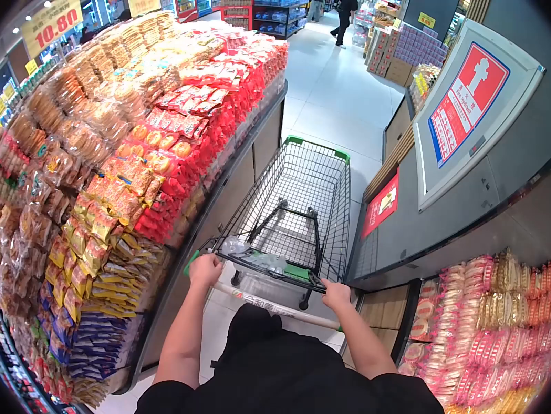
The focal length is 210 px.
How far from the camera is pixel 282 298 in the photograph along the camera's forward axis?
140.7 centimetres

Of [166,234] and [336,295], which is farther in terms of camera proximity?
[166,234]

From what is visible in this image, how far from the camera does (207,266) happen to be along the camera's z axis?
564 millimetres

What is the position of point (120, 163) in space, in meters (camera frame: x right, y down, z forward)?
(-0.497, -0.138, 0.531)

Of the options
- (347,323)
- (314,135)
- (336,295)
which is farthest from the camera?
(314,135)

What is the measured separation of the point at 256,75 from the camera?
0.876 metres

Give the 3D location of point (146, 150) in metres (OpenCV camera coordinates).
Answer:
(-0.421, -0.184, 0.580)

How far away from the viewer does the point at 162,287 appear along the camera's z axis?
0.756m

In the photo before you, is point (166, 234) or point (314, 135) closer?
point (166, 234)

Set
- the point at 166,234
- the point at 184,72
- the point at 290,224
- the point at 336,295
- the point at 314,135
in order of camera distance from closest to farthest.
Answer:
the point at 336,295 → the point at 166,234 → the point at 184,72 → the point at 290,224 → the point at 314,135

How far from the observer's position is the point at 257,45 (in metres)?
1.008

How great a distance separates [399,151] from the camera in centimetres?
114.4

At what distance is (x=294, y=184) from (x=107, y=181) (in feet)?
3.249

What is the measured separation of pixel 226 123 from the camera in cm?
79.7

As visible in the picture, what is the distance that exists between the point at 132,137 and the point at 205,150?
0.914 ft

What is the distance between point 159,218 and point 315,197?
0.891 m

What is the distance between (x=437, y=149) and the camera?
68.9 centimetres

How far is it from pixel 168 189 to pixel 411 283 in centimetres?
112.5

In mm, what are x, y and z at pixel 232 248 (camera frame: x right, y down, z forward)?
(-160, 152, 760)

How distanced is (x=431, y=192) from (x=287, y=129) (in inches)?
70.78

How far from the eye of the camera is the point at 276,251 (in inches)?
45.80

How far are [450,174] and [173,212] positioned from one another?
3.242 ft

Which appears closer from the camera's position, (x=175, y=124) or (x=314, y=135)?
(x=175, y=124)
